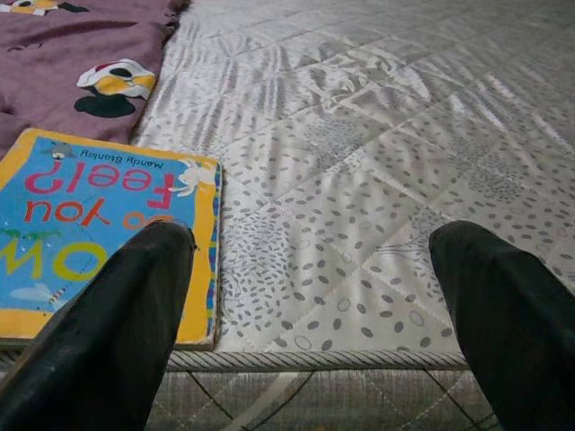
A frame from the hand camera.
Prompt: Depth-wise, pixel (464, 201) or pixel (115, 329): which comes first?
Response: Pixel (115, 329)

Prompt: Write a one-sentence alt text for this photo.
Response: A colourful children's book lies upside down on a patterned mattress beside a purple cloth, with two dark gripper fingers in the foreground.

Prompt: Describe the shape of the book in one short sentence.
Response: The book is roughly square with rounded corners.

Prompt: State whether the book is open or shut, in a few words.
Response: Shut, lying flat

